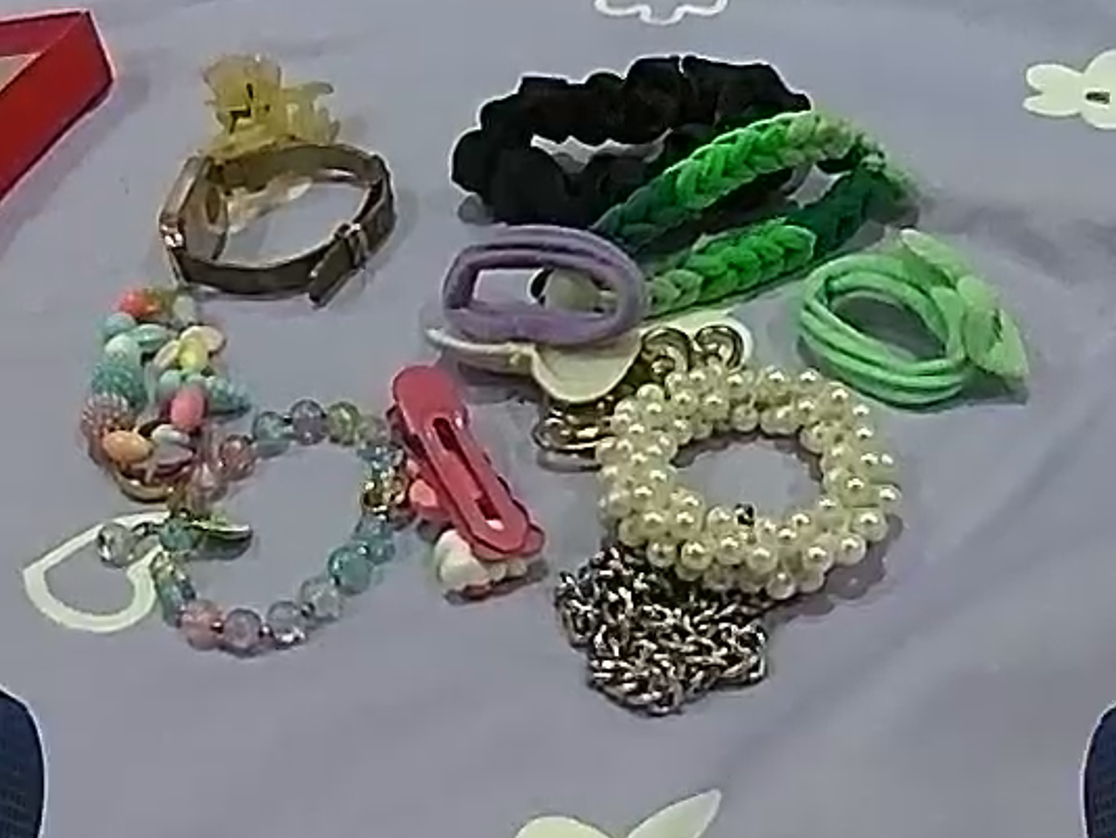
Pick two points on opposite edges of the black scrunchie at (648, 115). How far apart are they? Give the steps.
True size: about 7.4 cm
Opposite edges: (479, 197), (721, 61)
Size in the image = sqrt((721 - 479)^2 + (197 - 61)^2) = 278 px
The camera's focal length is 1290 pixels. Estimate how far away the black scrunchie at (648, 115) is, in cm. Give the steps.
Depth = focal length * true size / size in the image = 1290 * 7.4 / 278 = 34.3 cm
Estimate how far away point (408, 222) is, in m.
0.34
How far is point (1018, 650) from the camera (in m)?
0.19
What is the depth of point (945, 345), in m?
0.27
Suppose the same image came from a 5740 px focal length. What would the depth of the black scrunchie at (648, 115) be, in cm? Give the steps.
Depth = focal length * true size / size in the image = 5740 * 7.4 / 278 = 152.8 cm
